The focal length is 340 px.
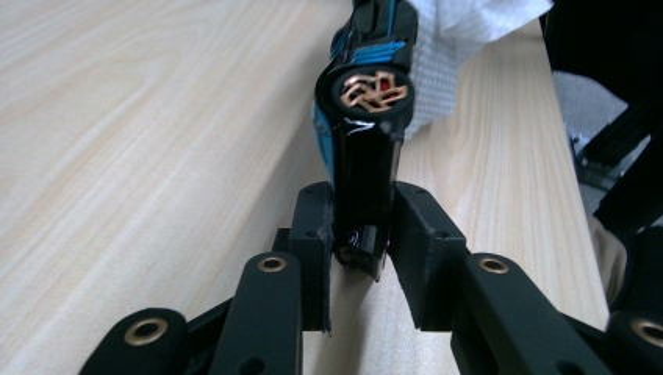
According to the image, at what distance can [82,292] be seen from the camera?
108 millimetres

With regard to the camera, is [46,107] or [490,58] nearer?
[46,107]

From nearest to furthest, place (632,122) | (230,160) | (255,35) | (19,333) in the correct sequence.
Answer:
1. (19,333)
2. (230,160)
3. (255,35)
4. (632,122)

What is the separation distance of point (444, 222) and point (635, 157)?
4.929ft

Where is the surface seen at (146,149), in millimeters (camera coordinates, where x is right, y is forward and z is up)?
(-80, 147, 17)

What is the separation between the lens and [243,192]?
0.462 feet

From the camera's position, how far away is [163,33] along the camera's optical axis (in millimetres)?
199

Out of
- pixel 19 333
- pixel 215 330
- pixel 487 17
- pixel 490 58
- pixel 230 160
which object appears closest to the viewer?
pixel 215 330

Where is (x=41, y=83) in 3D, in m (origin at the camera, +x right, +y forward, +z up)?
(-0.138, 0.160, 0.050)

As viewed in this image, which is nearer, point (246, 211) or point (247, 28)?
point (246, 211)

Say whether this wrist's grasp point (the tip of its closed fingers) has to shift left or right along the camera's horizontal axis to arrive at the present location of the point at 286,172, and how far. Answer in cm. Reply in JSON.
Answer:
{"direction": "left", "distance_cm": 2.9}

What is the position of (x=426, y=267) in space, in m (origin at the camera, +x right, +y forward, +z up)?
(0.020, 0.073, -0.017)

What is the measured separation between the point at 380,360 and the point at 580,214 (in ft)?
0.409

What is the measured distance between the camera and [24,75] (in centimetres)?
16.1

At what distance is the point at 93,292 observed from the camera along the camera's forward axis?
10.9cm

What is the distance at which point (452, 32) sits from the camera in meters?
0.131

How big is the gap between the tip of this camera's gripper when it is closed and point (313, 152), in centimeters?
5.6

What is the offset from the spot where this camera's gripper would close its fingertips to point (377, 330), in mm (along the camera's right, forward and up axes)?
(6, 2, -41)

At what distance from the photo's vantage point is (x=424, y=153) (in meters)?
0.172

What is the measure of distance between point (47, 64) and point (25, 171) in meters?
0.070

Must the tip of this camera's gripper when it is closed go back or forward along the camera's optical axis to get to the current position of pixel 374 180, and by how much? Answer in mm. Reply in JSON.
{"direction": "back", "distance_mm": 35}

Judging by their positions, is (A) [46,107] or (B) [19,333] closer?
(B) [19,333]

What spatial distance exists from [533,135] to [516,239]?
0.080 meters

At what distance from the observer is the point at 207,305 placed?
0.368ft

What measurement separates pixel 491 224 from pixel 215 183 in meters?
0.122

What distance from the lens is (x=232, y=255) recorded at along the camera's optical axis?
0.406 ft

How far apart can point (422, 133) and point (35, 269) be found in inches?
6.75
